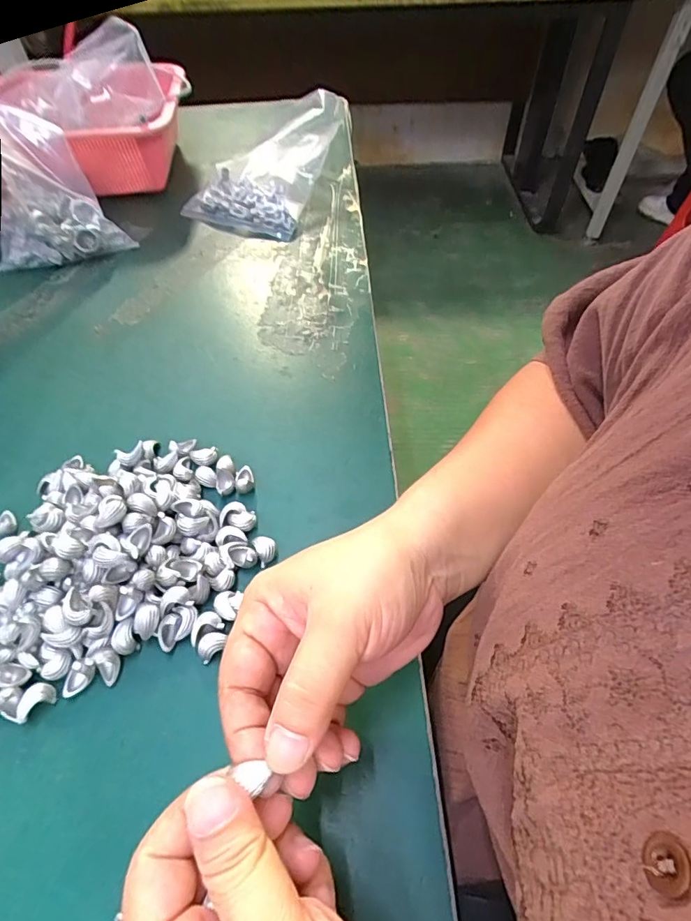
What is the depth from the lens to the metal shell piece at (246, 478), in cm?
33.2
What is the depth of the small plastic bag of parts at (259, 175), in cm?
54.6
